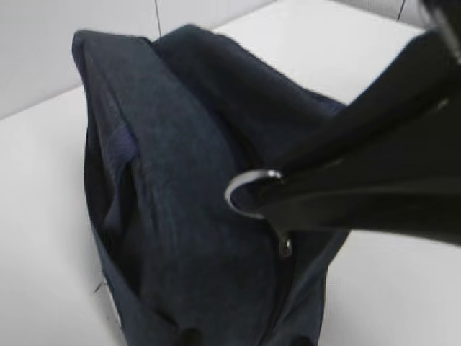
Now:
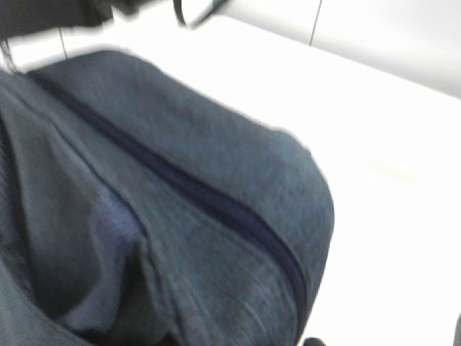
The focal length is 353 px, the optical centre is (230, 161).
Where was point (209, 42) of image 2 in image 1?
[298, 19]
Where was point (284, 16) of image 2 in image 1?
out of view
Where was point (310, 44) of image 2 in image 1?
[406, 20]
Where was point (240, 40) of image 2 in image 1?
[330, 16]
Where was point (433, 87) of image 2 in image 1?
out of view
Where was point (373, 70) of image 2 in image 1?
out of view
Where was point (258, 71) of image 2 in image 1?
[347, 48]
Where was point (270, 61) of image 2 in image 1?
[360, 39]
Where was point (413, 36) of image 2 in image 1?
out of view
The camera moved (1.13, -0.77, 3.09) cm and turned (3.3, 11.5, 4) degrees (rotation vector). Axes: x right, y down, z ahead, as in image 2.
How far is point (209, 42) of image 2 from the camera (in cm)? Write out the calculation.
Match in image 1: (298, 19)
Lens distortion: small
Without the rotation = (298, 19) rotated by (-3.3, -11.5, -4) degrees = (217, 42)
Disparity in x = 217 - 209 = 8 px, too small to triangulate
Estimated depth ≈ 64.4 cm
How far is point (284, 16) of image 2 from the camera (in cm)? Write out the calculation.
Match in image 1: out of view, so can't triangulate
Estimated depth ≈ 69.4 cm
